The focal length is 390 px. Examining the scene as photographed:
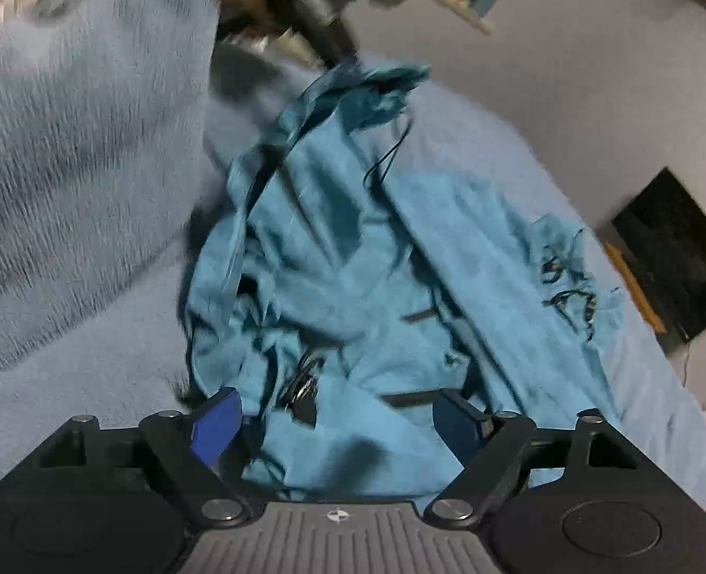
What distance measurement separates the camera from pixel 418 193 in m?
0.61

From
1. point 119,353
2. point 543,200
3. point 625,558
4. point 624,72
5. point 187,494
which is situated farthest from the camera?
point 624,72

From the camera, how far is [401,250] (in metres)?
0.52

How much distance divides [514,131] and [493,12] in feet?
3.71

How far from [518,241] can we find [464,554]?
2.416 ft

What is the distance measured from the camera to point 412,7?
1759 mm

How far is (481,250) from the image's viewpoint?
2.021 ft

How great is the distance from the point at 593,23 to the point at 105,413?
3058mm

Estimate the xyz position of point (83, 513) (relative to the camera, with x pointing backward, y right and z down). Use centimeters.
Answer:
(-4.4, -4.3, 3.6)

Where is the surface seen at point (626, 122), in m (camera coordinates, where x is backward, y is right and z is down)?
(-1.816, 1.670, -1.009)

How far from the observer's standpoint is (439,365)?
42.2cm

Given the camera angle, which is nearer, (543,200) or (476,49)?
(543,200)

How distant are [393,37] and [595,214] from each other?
61.13 inches

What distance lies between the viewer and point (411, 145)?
27.22 inches

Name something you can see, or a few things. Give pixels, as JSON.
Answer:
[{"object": "blanket", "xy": [45, 155]}]

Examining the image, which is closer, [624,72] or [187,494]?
[187,494]

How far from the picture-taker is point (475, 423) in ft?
0.32

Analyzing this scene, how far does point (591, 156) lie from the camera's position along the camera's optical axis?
6.673 ft
